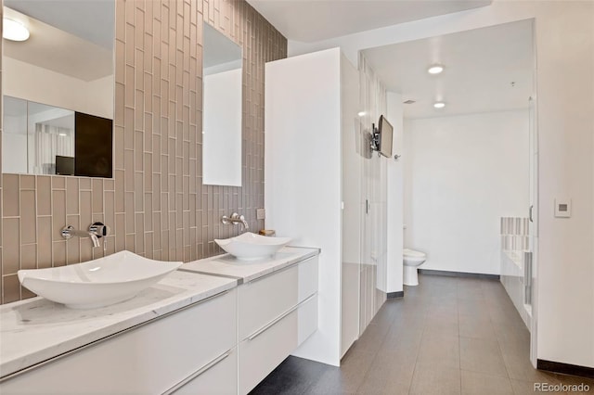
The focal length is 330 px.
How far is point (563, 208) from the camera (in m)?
2.268
